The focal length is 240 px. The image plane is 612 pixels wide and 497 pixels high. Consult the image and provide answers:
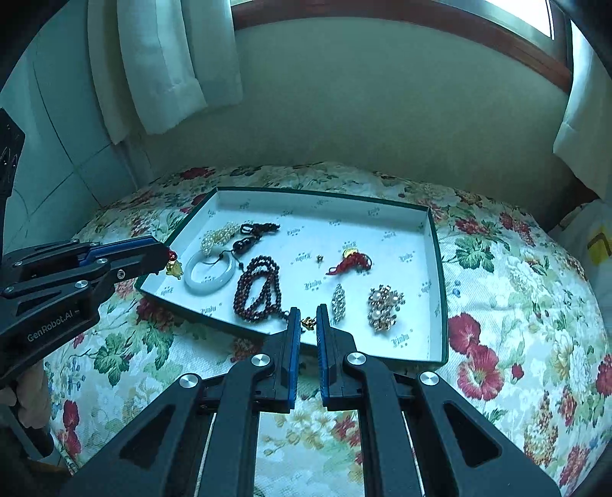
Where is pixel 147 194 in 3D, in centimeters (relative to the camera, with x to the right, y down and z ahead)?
(-42.1, -16.0, 49.4)

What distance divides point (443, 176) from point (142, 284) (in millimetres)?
628

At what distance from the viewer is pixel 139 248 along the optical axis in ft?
0.372

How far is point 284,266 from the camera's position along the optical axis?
0.276 metres

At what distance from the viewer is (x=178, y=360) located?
19.8 centimetres

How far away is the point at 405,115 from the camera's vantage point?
410 mm

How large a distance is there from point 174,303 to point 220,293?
0.061 metres

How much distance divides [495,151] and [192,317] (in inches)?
26.35

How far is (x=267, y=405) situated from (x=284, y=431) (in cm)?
12.9

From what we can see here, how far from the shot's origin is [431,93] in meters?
0.353

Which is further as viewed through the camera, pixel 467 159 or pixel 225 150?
pixel 225 150

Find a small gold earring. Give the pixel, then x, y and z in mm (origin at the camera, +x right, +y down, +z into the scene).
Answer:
(307, 323), at (-1, 65, 220)

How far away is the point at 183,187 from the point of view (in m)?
0.493

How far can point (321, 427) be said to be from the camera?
155mm

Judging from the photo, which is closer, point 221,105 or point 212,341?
point 212,341

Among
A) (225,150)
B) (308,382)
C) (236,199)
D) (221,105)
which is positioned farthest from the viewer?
(225,150)

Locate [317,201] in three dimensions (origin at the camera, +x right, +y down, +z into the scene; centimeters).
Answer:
(1.2, -7.7, 32.9)

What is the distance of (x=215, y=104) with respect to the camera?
384 mm
